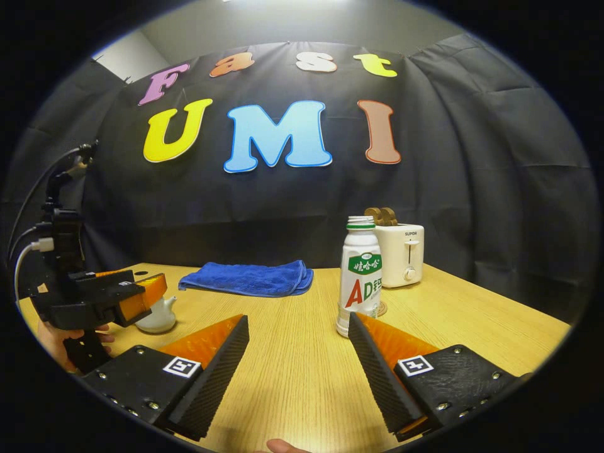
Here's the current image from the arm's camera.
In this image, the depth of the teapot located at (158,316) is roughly 21.8 centimetres.
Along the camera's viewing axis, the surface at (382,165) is 62.0 centimetres out.
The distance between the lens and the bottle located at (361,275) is 23.3 centimetres.
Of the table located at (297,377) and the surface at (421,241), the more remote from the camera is the surface at (421,241).
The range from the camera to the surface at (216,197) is 59.7 centimetres.
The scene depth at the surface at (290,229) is 62.0 centimetres.
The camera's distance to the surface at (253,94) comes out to 58.4 centimetres.
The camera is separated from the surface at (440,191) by 60.7 centimetres.
